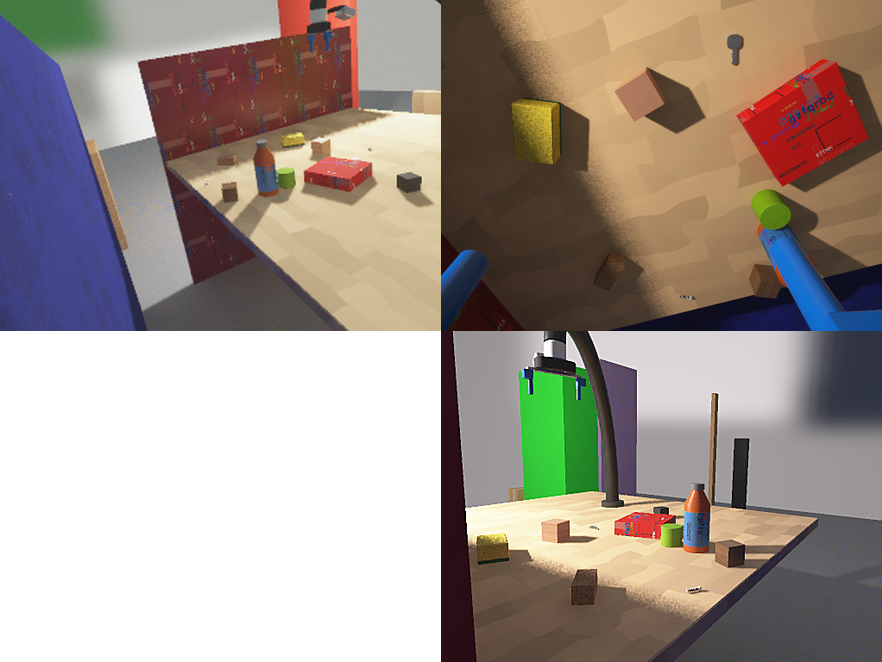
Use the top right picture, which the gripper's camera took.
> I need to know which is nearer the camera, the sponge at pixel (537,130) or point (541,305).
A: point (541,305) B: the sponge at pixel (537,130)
B
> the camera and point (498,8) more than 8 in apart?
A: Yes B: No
A
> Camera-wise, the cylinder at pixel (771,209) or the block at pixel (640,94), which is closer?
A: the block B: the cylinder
A
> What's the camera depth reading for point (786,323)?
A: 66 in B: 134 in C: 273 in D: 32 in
D
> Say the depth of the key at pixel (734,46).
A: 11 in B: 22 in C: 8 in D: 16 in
D
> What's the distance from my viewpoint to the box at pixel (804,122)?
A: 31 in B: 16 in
B
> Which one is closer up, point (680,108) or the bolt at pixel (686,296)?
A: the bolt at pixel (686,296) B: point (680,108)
B
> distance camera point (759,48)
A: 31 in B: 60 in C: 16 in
C
